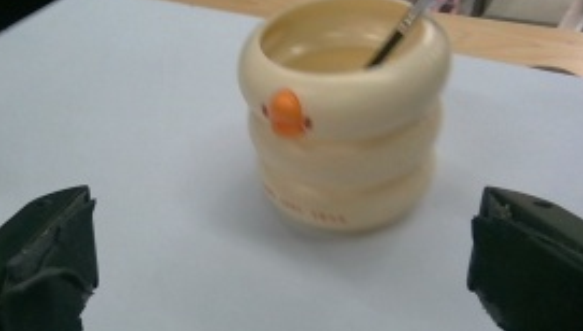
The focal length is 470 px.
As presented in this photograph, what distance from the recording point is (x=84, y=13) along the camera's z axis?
1.754 ft

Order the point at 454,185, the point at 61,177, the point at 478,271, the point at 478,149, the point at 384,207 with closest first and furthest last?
the point at 478,271, the point at 384,207, the point at 454,185, the point at 478,149, the point at 61,177

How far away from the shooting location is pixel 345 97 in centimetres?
20.3

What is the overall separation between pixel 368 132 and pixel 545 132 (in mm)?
158

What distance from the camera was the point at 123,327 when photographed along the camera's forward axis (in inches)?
9.33

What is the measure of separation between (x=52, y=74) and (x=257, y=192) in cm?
27.8

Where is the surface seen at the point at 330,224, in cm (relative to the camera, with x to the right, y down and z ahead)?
(2.0, 3.2, 25.5)

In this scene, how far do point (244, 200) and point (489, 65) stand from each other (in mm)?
216

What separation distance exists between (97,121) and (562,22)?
1636 millimetres

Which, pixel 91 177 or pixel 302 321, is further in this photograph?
pixel 91 177

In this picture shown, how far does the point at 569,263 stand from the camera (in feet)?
0.24

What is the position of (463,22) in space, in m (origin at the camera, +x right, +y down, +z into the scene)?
(0.158, -0.132, 0.462)

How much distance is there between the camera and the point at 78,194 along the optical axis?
8.7cm

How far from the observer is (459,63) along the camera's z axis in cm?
37.8

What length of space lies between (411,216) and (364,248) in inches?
1.39

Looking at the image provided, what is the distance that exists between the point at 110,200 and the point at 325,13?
182 millimetres

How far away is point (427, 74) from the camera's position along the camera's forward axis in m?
0.21

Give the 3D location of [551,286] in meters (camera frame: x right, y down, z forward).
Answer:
(0.041, 0.019, 0.077)

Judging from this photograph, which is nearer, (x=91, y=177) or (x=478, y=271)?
(x=478, y=271)

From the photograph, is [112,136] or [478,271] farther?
[112,136]

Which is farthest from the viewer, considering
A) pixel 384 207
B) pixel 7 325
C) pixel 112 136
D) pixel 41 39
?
pixel 41 39

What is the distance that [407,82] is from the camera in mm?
209

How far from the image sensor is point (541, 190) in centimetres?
27.8
